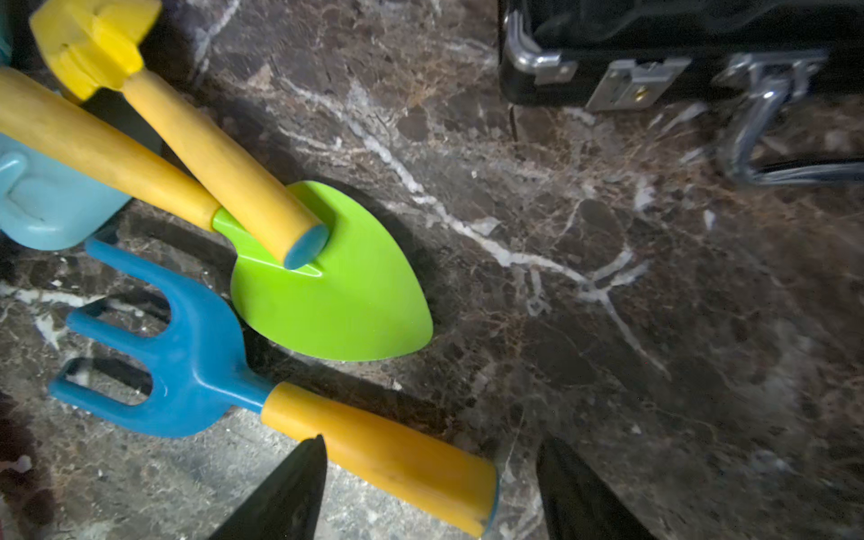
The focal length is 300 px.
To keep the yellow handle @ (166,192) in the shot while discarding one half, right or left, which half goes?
Right
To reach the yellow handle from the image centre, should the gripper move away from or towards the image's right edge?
Away from
